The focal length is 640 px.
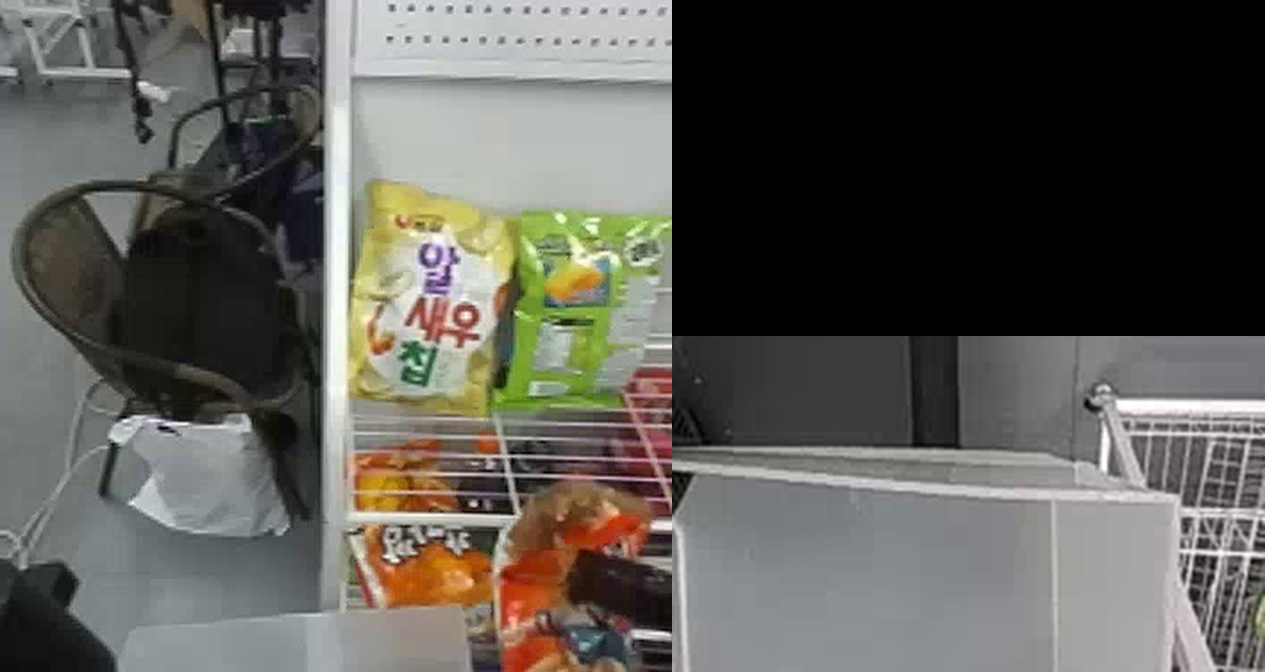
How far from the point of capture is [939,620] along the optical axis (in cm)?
19.8

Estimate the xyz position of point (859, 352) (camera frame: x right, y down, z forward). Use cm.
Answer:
(-10.9, -15.3, 62.2)

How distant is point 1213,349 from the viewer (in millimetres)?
913

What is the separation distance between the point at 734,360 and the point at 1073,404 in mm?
519

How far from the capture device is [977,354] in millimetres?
946

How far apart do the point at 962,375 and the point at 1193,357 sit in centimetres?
32.6

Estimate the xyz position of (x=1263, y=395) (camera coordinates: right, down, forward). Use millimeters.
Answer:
(409, -154, 934)

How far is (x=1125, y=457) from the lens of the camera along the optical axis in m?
0.711

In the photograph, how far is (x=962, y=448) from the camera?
3.330 ft

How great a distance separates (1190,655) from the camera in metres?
0.394

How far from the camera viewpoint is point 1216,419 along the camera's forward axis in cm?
89.1

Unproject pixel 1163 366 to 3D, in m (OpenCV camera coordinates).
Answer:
(0.275, -0.197, 0.930)

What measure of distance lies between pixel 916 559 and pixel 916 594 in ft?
0.036

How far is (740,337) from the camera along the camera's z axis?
62.9cm

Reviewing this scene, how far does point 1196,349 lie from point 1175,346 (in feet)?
0.091

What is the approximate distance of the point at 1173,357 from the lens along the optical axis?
0.924 m
